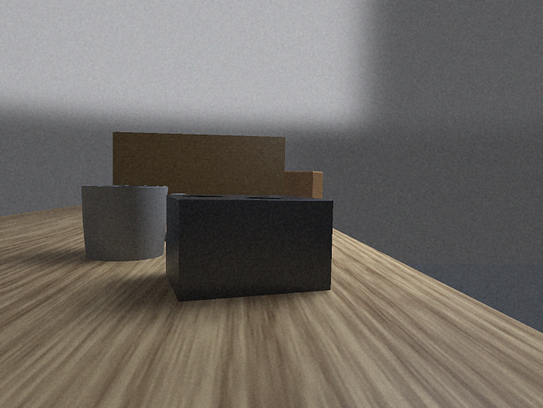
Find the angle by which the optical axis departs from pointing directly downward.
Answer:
87°
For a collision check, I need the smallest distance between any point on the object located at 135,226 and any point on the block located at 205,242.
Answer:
6.1 cm
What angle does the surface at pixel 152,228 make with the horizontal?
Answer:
86°
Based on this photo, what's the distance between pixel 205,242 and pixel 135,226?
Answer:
14.7 cm
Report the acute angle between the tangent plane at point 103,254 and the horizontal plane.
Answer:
84°
